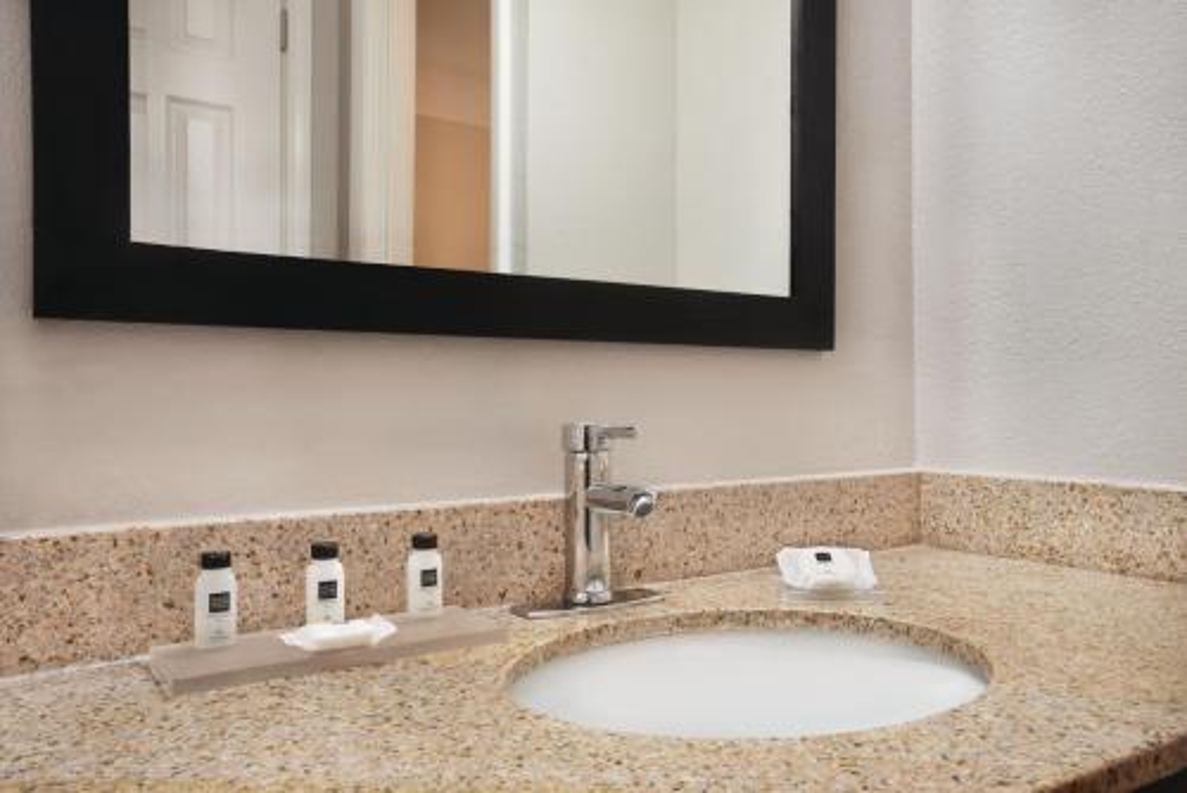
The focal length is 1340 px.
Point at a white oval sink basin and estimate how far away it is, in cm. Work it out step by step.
Pixel: (748, 682)
Edges: (511, 692), (986, 682)
Apparent size = √((986 − 511)² + (692 − 682)²) = 475 px
Real size ≈ 40.0 cm
Depth = focal length × real size ÷ apparent size = 1340 × 40.0 ÷ 475 = 112.8 cm
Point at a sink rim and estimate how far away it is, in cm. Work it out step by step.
Pixel: (739, 623)
Edges: (506, 665), (976, 646)
Apparent size = √((976 − 506)² + (665 − 646)²) = 470 px
Real size ≈ 40.1 cm
Depth = focal length × real size ÷ apparent size = 1340 × 40.1 ÷ 470 = 114.3 cm
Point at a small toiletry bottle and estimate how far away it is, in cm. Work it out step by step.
Pixel: (217, 601)
Edges: (214, 646), (217, 552)
Apparent size = √((217 − 214)² + (646 − 552)²) = 94 px
Real size ≈ 7.1 cm
Depth = focal length × real size ÷ apparent size = 1340 × 7.1 ÷ 94 = 101.2 cm
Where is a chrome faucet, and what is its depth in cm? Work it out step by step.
Pixel: (594, 523)
Edges: (585, 608), (601, 426)
Apparent size = √((601 − 585)² + (608 − 426)²) = 183 px
Real size ≈ 16.4 cm
Depth = focal length × real size ÷ apparent size = 1340 × 16.4 ÷ 183 = 120.1 cm
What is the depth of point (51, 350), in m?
1.008
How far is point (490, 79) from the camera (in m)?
1.235
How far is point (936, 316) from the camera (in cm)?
151.1
